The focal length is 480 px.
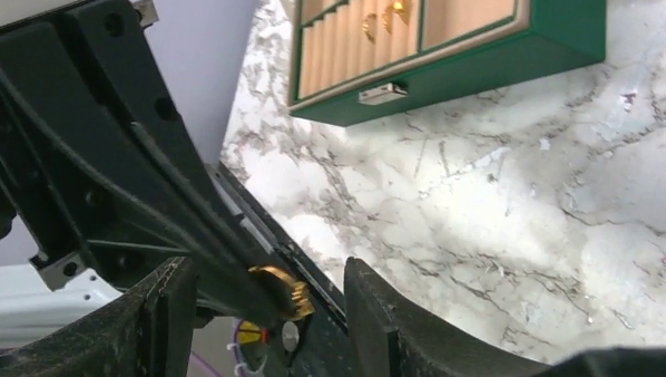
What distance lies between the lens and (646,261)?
236 millimetres

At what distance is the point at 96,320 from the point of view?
0.09 metres

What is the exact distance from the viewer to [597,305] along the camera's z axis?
9.88 inches

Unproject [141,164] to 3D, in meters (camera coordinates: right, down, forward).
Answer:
(-0.063, -0.008, 0.154)

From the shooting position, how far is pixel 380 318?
3.71 inches

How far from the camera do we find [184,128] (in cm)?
16.7

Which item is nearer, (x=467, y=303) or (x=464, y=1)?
(x=464, y=1)

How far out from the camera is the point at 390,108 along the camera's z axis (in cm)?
37.8

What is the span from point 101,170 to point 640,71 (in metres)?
0.25

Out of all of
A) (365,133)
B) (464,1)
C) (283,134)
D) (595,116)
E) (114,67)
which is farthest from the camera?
(283,134)

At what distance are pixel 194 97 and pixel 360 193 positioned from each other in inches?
15.59

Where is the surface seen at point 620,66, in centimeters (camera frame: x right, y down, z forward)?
(14.2, -6.1, 25.6)

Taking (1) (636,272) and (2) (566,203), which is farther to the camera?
(2) (566,203)

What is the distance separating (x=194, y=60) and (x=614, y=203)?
588mm

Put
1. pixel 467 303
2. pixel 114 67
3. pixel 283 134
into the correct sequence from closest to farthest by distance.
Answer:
pixel 114 67 → pixel 467 303 → pixel 283 134

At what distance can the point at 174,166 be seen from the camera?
0.16m

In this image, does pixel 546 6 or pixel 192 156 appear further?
pixel 546 6

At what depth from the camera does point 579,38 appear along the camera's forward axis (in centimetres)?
25.1

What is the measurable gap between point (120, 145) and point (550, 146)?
23.0cm

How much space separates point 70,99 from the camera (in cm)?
14.7

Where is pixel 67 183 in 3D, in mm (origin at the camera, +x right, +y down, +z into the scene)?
(-95, -2, 163)

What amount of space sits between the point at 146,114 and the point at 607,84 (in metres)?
0.23

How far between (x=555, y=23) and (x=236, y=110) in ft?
1.63
